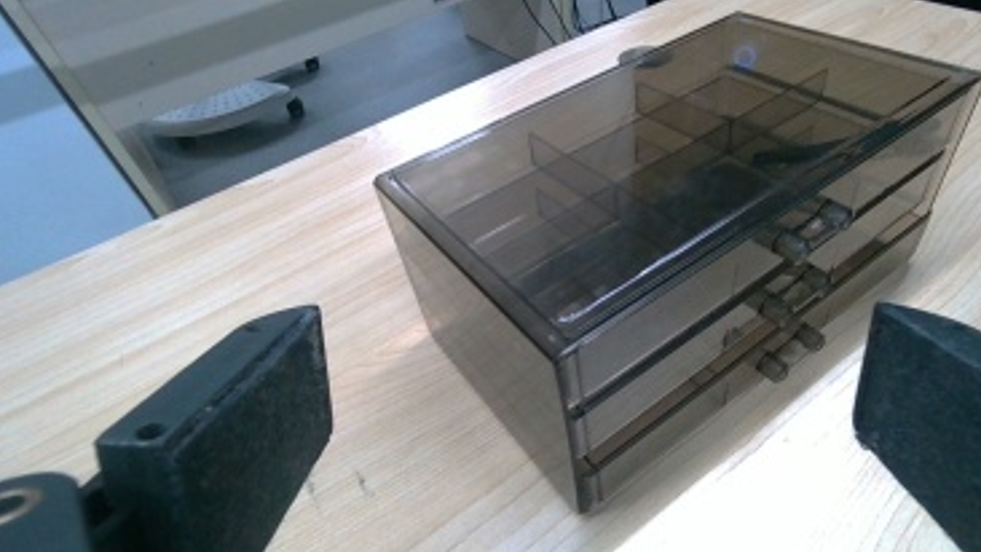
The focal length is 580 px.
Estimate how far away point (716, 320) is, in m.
0.22
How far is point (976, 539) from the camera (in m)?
0.07
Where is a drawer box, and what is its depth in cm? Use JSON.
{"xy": [644, 234], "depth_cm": 20.2}
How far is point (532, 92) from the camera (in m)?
0.51
